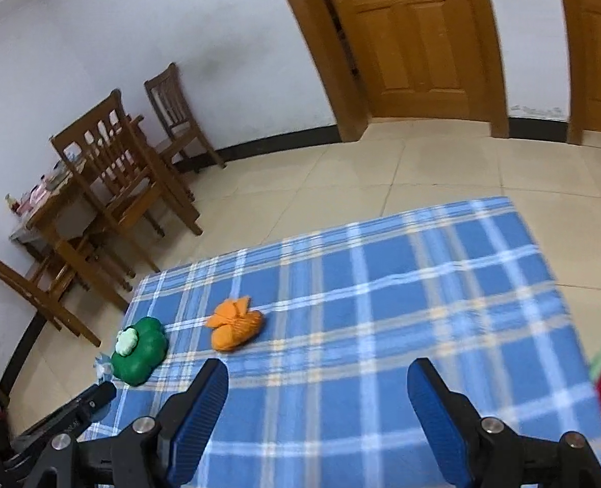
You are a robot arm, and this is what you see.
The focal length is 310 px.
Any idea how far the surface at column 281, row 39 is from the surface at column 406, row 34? About 2.3 feet
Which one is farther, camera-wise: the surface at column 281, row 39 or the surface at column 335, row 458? The surface at column 281, row 39
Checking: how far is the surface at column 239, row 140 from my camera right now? About 7.2 feet
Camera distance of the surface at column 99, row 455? About 0.2 feet
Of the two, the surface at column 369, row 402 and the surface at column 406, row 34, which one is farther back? The surface at column 406, row 34
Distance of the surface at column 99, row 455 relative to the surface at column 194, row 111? About 7.9 feet
